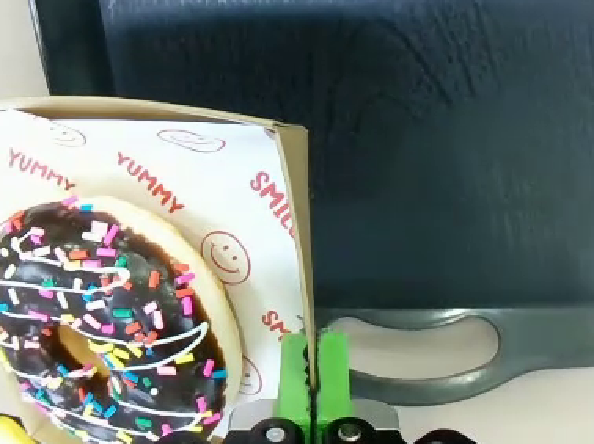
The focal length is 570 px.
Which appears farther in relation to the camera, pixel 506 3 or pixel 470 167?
pixel 470 167

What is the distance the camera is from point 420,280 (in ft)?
0.848

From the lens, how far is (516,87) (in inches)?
8.15

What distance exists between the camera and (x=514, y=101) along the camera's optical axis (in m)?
0.210

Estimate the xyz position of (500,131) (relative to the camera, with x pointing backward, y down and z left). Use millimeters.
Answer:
(-217, -36, -82)

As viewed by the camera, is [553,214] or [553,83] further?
[553,214]

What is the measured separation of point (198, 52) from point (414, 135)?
94 mm

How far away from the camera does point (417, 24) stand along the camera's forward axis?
0.665 ft

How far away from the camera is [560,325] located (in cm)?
25.0

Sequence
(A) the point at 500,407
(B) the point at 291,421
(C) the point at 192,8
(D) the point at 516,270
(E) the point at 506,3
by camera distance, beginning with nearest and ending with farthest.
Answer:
(B) the point at 291,421 < (E) the point at 506,3 < (C) the point at 192,8 < (D) the point at 516,270 < (A) the point at 500,407

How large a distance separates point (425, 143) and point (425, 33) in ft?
0.148

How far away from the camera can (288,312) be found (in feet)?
0.485

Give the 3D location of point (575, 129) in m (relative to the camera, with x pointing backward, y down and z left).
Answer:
(-0.210, -0.037, -0.113)

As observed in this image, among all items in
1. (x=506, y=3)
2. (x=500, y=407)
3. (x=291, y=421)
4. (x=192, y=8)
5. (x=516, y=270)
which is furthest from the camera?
(x=500, y=407)

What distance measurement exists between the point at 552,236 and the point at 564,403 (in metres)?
0.116

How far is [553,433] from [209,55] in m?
0.281

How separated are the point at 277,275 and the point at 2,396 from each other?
0.344 meters

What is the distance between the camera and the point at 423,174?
23.2cm

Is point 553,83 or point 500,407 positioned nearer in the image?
point 553,83

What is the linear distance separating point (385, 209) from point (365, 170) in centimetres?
2.1

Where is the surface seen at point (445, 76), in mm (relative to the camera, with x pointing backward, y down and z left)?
(-210, -56, -57)

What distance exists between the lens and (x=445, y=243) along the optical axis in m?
0.247

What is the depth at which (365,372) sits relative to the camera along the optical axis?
265 millimetres
